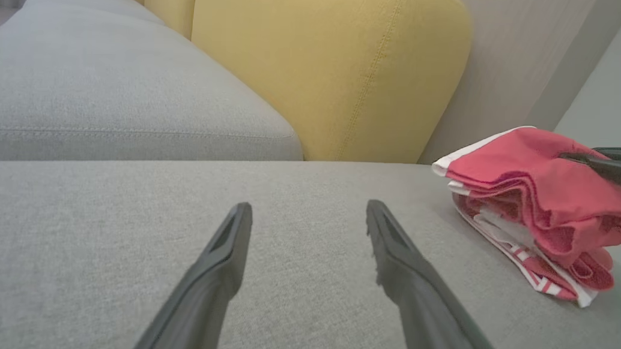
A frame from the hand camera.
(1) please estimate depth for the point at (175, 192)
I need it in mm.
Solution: 238 mm
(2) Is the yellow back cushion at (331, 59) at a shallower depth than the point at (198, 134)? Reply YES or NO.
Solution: NO
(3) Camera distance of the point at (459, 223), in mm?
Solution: 329 mm
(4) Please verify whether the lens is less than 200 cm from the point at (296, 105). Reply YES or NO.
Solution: YES
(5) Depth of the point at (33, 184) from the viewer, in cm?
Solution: 20 cm
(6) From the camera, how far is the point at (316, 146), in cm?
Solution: 64 cm
